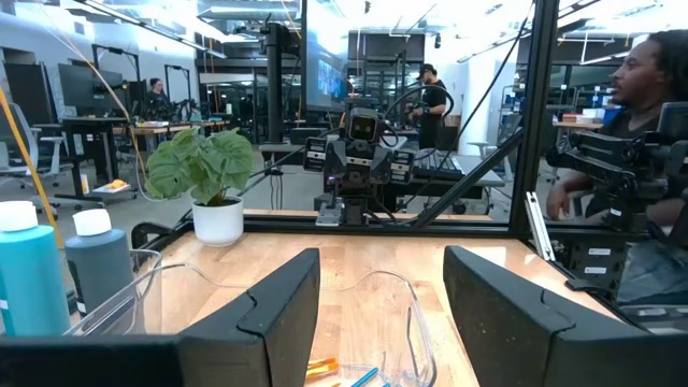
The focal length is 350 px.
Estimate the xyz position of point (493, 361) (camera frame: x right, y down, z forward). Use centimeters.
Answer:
(3.3, 3.7, 7.6)

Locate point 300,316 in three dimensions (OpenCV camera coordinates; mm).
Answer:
(-11, 27, 80)

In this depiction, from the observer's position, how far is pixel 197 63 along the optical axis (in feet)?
16.645

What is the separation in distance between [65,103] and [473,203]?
424.2cm

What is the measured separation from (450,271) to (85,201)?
4.607m

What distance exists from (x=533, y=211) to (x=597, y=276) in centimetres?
22.6

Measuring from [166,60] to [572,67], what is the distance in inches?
232.67

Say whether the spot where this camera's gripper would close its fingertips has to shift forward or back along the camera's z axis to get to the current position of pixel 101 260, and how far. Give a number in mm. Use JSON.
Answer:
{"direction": "forward", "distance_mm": 209}

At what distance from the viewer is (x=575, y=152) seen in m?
0.796

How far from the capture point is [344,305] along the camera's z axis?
1.592ft

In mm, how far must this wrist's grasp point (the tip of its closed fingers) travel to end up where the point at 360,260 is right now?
532

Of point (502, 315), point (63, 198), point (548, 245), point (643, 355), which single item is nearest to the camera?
point (643, 355)

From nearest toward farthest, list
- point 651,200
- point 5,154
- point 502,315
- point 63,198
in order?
1. point 502,315
2. point 651,200
3. point 5,154
4. point 63,198

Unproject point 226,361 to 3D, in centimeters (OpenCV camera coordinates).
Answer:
(-1.6, 2.1, 4.5)

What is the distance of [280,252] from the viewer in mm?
663

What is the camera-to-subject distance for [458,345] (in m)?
0.405

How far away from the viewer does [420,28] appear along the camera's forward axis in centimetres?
487.8

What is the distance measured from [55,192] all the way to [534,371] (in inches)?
198.84

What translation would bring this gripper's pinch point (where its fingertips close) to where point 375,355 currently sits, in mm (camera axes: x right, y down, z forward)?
(22, 157, 276)

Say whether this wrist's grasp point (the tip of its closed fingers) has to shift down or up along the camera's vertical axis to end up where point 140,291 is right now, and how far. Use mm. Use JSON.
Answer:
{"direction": "down", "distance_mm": 72}

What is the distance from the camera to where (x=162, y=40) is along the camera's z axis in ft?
16.384

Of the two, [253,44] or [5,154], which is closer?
[5,154]

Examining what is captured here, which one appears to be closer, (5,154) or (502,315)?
(502,315)

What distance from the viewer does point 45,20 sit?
4.196 metres

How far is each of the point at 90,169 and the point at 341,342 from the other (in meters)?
4.663

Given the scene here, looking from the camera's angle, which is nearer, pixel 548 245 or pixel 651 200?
pixel 548 245

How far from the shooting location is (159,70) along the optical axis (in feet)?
16.490
